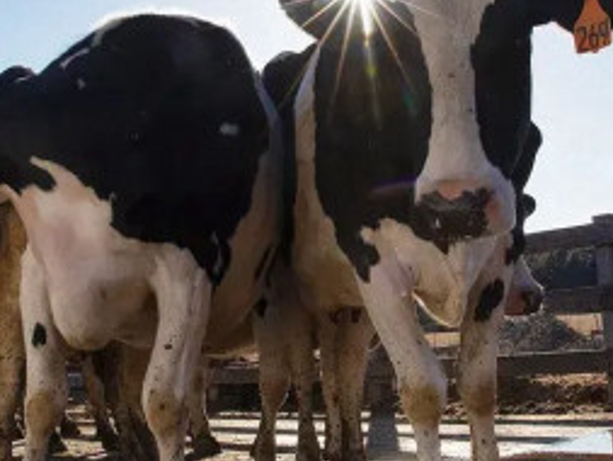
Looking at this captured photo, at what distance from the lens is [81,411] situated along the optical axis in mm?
14848

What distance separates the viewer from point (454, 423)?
28.3 ft

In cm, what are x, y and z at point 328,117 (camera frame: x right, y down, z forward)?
(10, -49, 446)

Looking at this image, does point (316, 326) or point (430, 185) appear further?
point (316, 326)

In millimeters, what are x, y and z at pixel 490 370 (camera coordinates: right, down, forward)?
(769, 582, 4187)

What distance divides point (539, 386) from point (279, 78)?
23.8 ft

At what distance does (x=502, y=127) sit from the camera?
378 cm

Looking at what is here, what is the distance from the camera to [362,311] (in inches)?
219

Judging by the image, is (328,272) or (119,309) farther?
(328,272)

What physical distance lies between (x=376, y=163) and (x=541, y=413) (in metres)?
5.62

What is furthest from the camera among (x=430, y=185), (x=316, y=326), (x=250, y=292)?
(x=316, y=326)

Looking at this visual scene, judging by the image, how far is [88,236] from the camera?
13.0 ft

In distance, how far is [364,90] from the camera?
419 centimetres

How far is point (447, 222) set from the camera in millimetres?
3325

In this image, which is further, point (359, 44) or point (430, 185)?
point (359, 44)

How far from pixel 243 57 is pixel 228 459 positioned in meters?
3.47

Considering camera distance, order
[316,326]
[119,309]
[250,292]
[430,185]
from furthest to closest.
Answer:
[316,326] > [250,292] > [119,309] > [430,185]

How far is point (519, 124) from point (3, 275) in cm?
256

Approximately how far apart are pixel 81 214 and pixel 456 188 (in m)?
1.52

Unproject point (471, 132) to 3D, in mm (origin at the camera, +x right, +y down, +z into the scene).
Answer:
(572, -340, 3517)

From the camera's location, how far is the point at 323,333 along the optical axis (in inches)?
225

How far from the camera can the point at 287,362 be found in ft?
19.0

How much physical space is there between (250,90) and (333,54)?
15.8 inches
